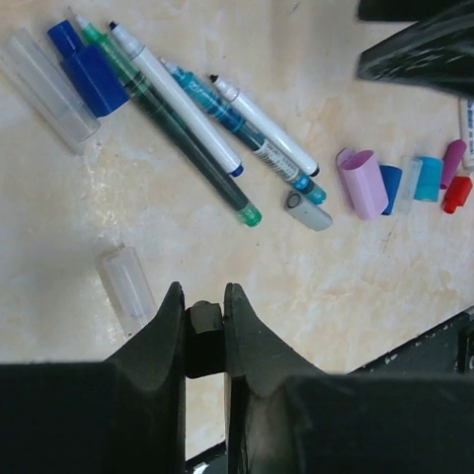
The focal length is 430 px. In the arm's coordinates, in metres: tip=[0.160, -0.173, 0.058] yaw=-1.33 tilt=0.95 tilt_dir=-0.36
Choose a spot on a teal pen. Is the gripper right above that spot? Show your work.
Teal pen: pixel (204, 96)
Where the gripper would land: (143, 270)
Gap right in the picture ~ 0.027 m
Gap up in the picture ~ 0.076 m
Picture right, in the arm's axes = (cos(yaw), sin(yaw)) = (cos(-1.33), sin(-1.33)) = (0.238, -0.971)
Picture up, in the arm's axes = (-sin(yaw), cos(yaw)) = (0.971, 0.238)
Move = gap right * picture right + gap up * picture up = 0.027 * (0.238, -0.971) + 0.076 * (0.971, 0.238) = (0.080, -0.008) m
Target = tip + move = (0.160, -0.173) + (0.080, -0.008) = (0.240, -0.181) m
Length of the move = sqrt(0.080**2 + (-0.008)**2) = 0.080 m
Lined up (within 0.02 m)? 0.080 >= 0.02, so no
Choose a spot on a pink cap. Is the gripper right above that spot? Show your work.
Pink cap: pixel (358, 170)
Where the gripper would land: (143, 270)
Gap right in the picture ~ 0.134 m
Gap up in the picture ~ 0.045 m
Picture right, in the arm's axes = (cos(yaw), sin(yaw)) = (cos(-1.33), sin(-1.33)) = (0.238, -0.971)
Picture up, in the arm's axes = (-sin(yaw), cos(yaw)) = (0.971, 0.238)
Move = gap right * picture right + gap up * picture up = 0.134 * (0.238, -0.971) + 0.045 * (0.971, 0.238) = (0.076, -0.119) m
Target = tip + move = (0.160, -0.173) + (0.076, -0.119) = (0.236, -0.292) m
Length of the move = sqrt(0.076**2 + (-0.119)**2) = 0.141 m
Lined up (within 0.02 m)? 0.141 >= 0.02, so no
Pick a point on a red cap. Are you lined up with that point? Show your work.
Red cap: pixel (457, 193)
Where the gripper would land: (143, 270)
Gap right in the picture ~ 0.288 m
Gap up in the picture ~ 0.029 m
Picture right, in the arm's axes = (cos(yaw), sin(yaw)) = (cos(-1.33), sin(-1.33)) = (0.238, -0.971)
Picture up, in the arm's axes = (-sin(yaw), cos(yaw)) = (0.971, 0.238)
Move = gap right * picture right + gap up * picture up = 0.288 * (0.238, -0.971) + 0.029 * (0.971, 0.238) = (0.097, -0.273) m
Target = tip + move = (0.160, -0.173) + (0.097, -0.273) = (0.257, -0.446) m
Length of the move = sqrt(0.097**2 + (-0.273)**2) = 0.290 m
Lined up (within 0.02 m)? 0.290 >= 0.02, so no
